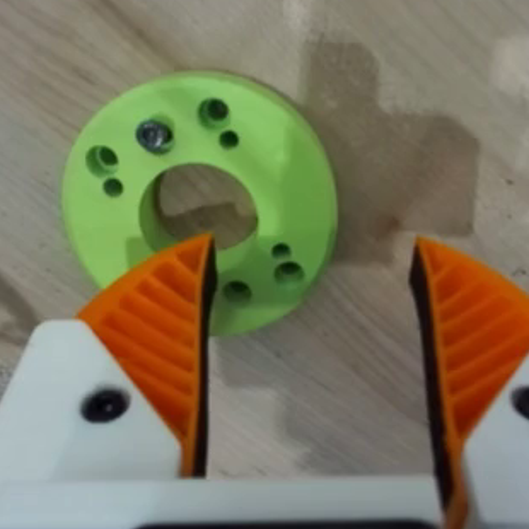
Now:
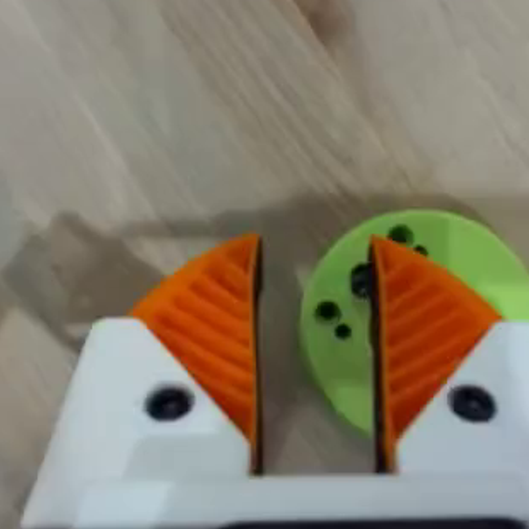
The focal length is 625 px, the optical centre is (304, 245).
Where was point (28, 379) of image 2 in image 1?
out of view
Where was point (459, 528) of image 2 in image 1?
on the gripper
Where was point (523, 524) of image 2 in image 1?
on the gripper
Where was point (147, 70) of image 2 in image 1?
out of view
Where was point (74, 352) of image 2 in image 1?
out of view
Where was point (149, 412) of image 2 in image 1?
on the gripper
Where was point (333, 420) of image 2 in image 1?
hidden
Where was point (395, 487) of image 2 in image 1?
on the gripper
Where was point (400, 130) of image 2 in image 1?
out of view
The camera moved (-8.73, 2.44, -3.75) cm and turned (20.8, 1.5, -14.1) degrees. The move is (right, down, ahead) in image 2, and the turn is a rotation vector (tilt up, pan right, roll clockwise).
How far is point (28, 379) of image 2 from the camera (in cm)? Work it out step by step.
Match in image 1: out of view, so can't triangulate
Depth by eye ≈ 25.7 cm
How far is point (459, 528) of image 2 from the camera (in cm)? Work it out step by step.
Match in image 1: it moves with the camera, so can't triangulate
Depth by eye ≈ 10.6 cm
